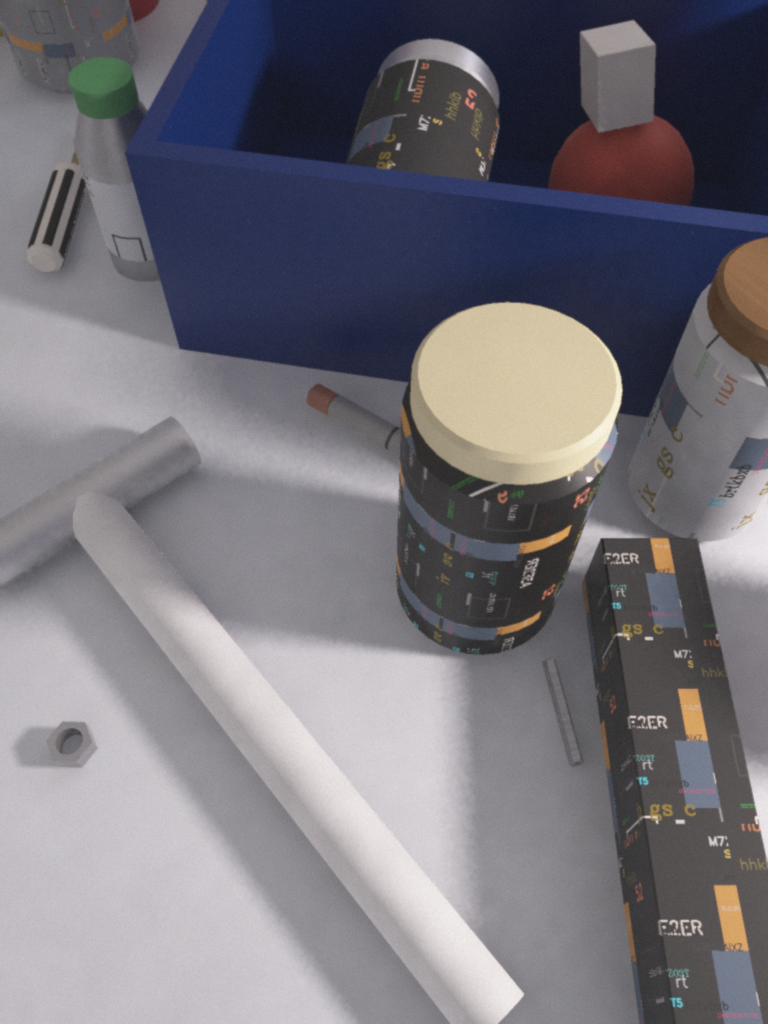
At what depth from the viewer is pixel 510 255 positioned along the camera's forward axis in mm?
380

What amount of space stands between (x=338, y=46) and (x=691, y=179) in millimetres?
217

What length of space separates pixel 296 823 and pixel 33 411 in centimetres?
25.3

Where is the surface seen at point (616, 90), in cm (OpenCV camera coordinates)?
(11.4, -20.6, 43.2)

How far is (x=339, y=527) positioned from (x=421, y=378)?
15.1cm

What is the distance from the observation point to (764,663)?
1.243ft

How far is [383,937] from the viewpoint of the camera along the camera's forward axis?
32.2cm

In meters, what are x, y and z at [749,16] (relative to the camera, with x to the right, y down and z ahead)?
(0.190, -0.258, 0.460)

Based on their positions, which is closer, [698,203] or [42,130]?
[698,203]

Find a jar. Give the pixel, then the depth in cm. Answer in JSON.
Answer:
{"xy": [499, 470], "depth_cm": 26.5}

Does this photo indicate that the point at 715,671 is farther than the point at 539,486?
Yes

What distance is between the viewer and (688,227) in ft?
1.153

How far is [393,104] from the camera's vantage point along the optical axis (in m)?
0.427

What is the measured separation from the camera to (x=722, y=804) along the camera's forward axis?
30.6 cm

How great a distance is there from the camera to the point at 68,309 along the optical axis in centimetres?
48.9

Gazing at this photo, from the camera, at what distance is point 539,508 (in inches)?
10.94

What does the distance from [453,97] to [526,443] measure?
0.245m
